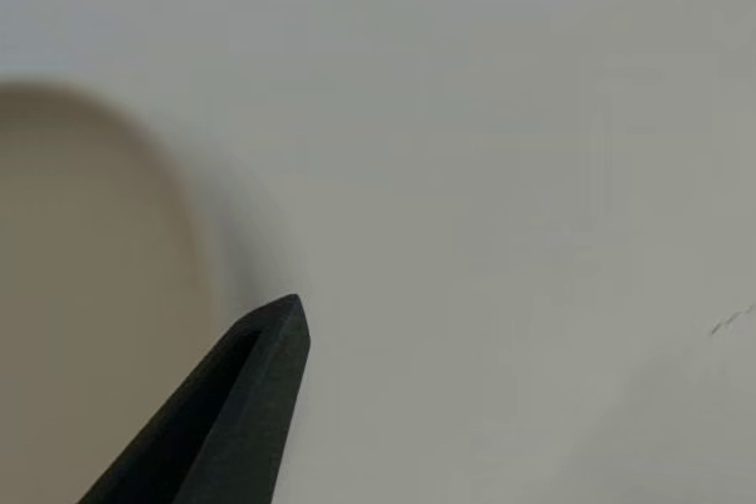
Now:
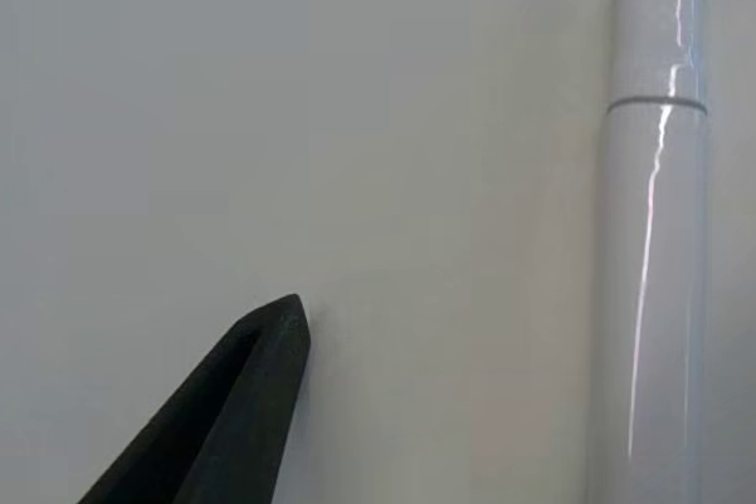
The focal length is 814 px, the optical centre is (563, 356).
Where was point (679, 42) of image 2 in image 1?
out of view
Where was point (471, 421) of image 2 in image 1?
out of view
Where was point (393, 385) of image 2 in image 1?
out of view
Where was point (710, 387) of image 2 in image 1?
out of view
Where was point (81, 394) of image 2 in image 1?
[683, 60]
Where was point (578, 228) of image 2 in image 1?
out of view
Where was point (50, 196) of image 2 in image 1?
out of view
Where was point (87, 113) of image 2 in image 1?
out of view
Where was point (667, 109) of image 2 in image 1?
out of view
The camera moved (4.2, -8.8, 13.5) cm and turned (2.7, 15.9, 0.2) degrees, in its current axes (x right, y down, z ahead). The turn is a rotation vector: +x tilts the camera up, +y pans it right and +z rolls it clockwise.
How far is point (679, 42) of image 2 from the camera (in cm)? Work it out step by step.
Match in image 1: out of view, so can't triangulate
Estimated depth ≈ 12.7 cm
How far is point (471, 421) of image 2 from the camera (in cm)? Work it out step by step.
Match in image 1: out of view, so can't triangulate
Estimated depth ≈ 12.7 cm
